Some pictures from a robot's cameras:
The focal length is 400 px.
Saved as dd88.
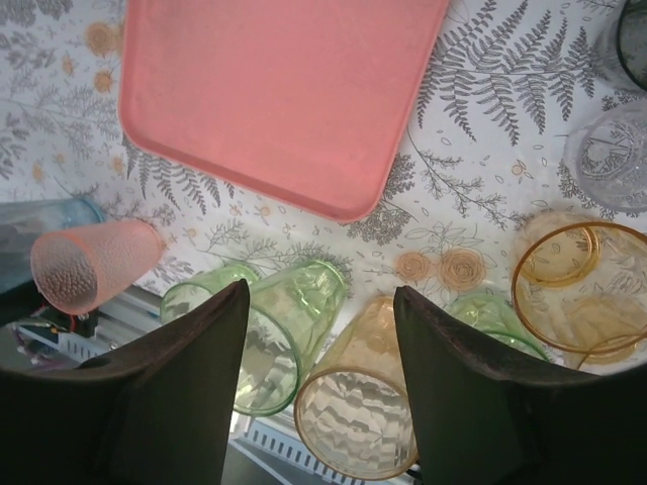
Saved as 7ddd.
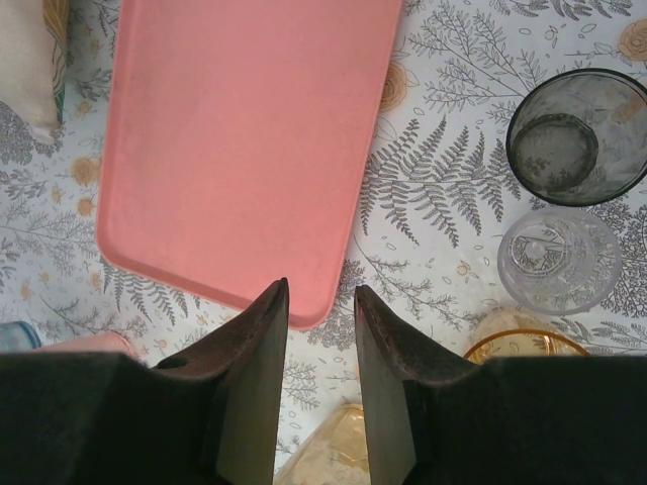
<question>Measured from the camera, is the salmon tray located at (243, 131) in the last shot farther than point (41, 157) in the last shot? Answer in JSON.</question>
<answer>{"value": false}</answer>
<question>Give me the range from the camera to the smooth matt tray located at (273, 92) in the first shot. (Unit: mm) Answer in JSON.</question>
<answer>{"value_mm": 344}</answer>
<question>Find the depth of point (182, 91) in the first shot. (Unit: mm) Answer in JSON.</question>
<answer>{"value_mm": 368}</answer>
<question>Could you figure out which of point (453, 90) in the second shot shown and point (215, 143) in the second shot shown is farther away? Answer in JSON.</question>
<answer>{"value": "point (215, 143) in the second shot shown"}</answer>
